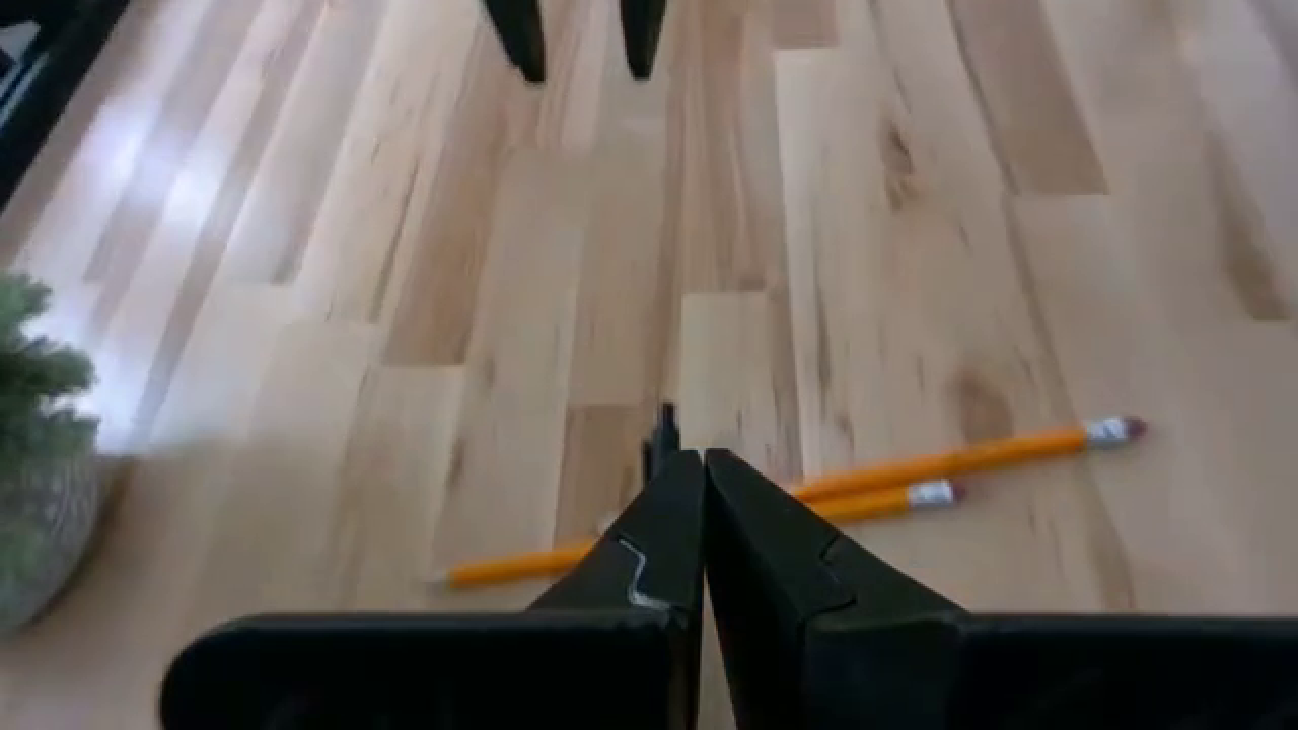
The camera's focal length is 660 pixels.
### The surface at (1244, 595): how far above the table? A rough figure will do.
0 centimeters

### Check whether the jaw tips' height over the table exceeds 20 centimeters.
no

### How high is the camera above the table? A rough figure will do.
23 centimeters

